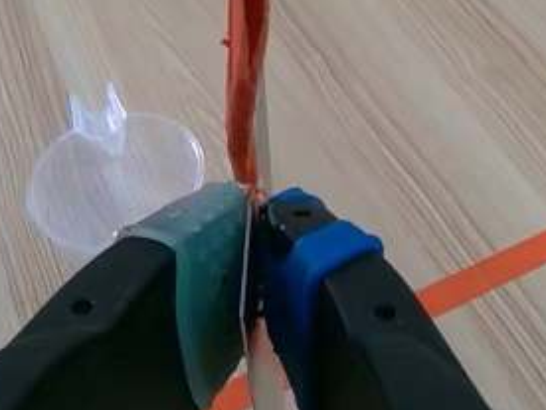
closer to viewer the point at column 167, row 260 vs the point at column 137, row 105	point at column 167, row 260
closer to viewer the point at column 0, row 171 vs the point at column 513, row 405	point at column 513, row 405
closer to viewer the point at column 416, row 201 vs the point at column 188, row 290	point at column 188, row 290
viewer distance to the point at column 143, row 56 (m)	0.590
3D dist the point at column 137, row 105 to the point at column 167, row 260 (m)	0.475
